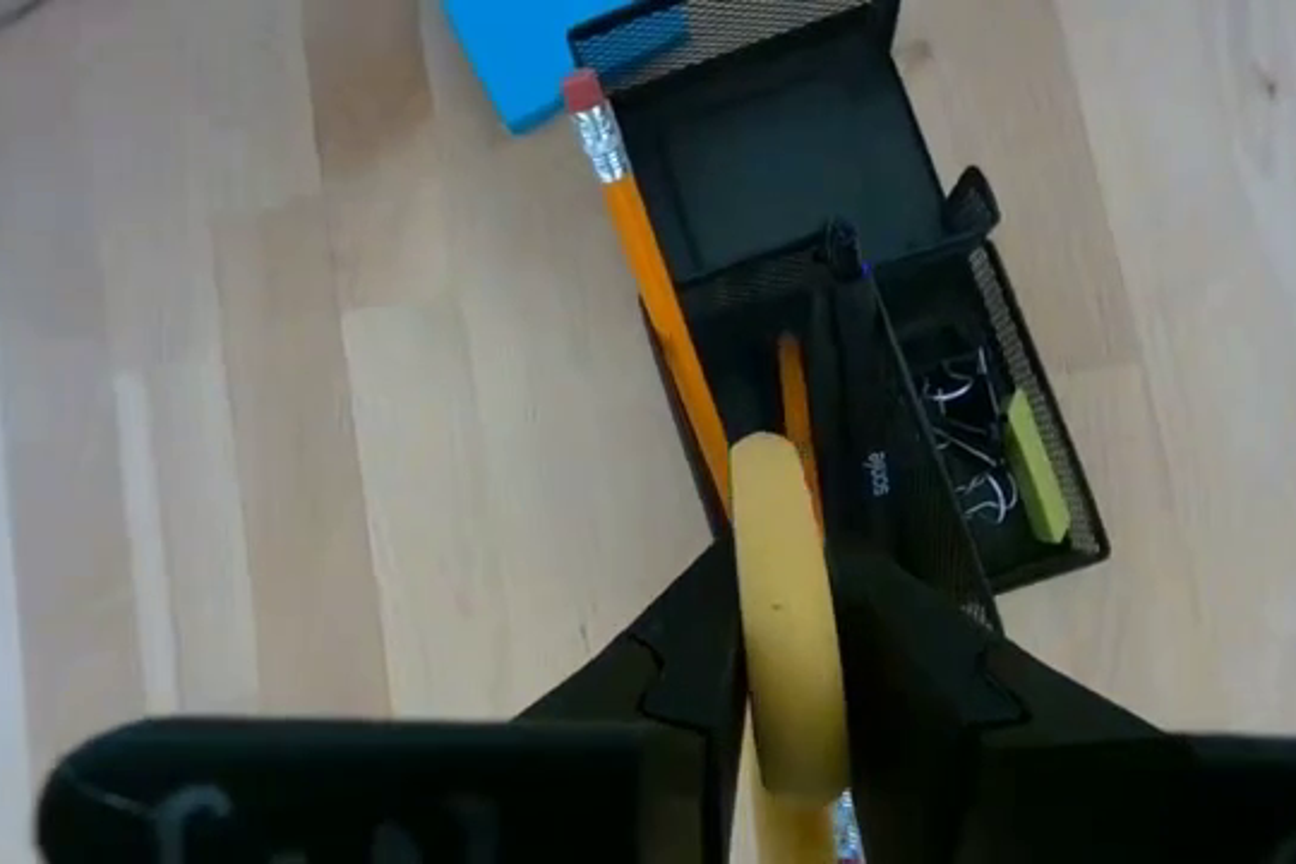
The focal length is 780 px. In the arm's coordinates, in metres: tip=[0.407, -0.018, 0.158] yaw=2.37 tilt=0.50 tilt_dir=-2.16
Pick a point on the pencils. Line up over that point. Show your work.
Pencils: pixel (654, 267)
Where the gripper would land: (786, 576)
Gap right in the image: about -0.028 m
Gap up in the image: about 0.063 m
Image right, in the arm's axes = (cos(yaw), sin(yaw)) = (cos(2.37), sin(2.37)) = (-0.717, 0.697)
Image up, in the arm's axes = (-sin(yaw), cos(yaw)) = (-0.697, -0.717)
Move = gap right * image right + gap up * image up = -0.028 * (-0.717, 0.697) + 0.063 * (-0.697, -0.717) = (-0.024, -0.065) m
Target = tip + move = (0.407, -0.018) + (-0.024, -0.065) = (0.383, -0.083) m
Distance to move = sqrt((-0.024)^2 + (-0.065)^2) = 0.069 m
Lined up already (within 0.02 m)? 0.069 >= 0.02, so no
